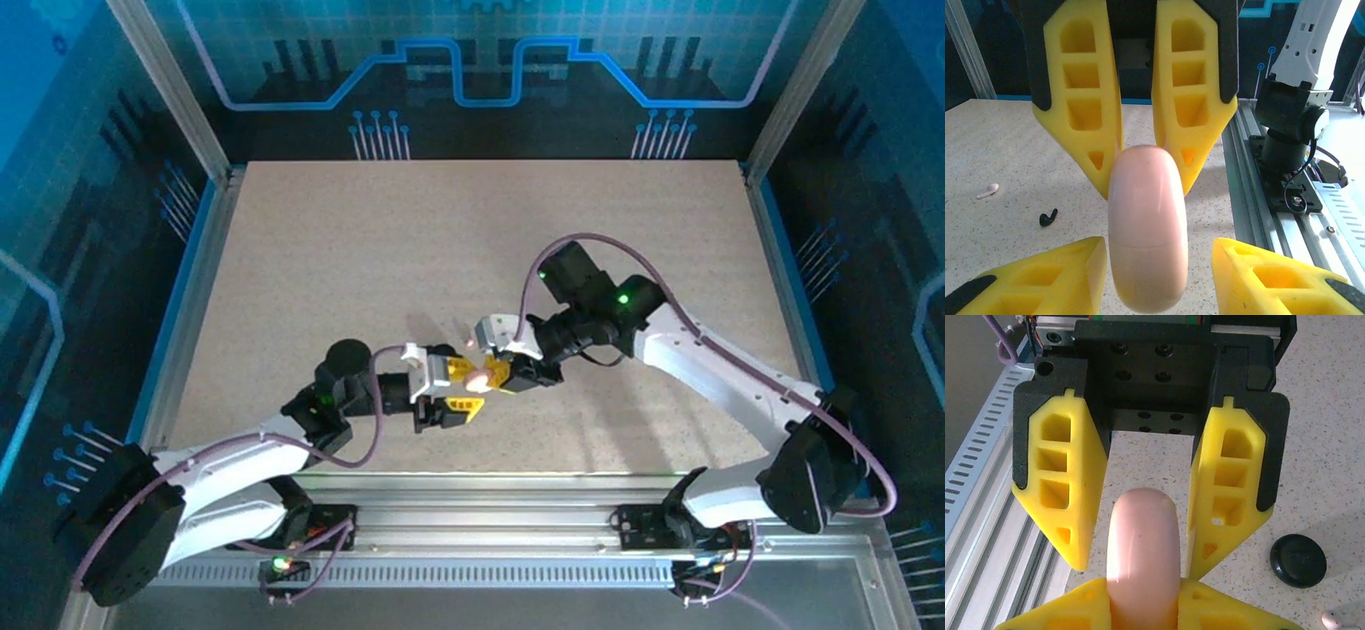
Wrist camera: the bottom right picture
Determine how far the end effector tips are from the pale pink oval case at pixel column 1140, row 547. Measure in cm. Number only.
2.2
